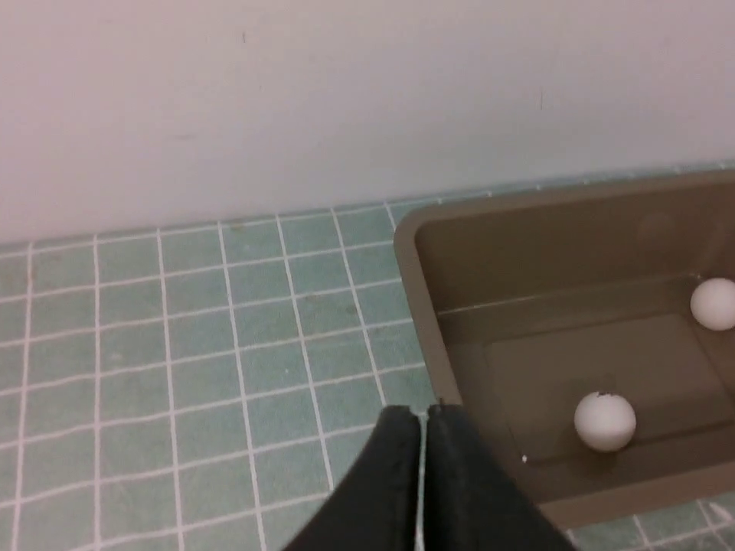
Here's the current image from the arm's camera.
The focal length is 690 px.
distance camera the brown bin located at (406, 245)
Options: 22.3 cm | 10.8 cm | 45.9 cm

45.9 cm

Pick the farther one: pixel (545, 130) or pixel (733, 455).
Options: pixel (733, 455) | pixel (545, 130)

pixel (545, 130)

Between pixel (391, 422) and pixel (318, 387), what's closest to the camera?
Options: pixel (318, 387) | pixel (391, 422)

pixel (391, 422)

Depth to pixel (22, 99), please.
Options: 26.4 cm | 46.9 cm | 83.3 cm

46.9 cm

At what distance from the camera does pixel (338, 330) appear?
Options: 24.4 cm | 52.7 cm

52.7 cm

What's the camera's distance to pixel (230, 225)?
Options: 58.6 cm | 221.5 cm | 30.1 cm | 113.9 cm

58.6 cm

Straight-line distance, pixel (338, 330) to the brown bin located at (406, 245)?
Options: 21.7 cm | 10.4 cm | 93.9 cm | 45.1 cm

10.4 cm

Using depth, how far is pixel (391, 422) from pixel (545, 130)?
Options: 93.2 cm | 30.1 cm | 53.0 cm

53.0 cm

